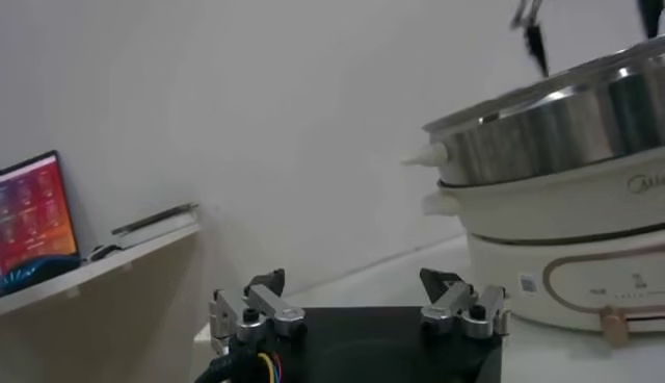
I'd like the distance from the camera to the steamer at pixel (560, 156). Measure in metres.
Around 0.258 m.

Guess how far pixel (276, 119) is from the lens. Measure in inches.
27.2 in or so.

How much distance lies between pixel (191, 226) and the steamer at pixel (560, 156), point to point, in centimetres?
Approximately 63.1 cm.

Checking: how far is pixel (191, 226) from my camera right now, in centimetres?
68.1 cm from the camera.

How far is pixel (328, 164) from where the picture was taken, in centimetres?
Its depth is about 68.8 cm.

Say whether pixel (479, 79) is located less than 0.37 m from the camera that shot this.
No.

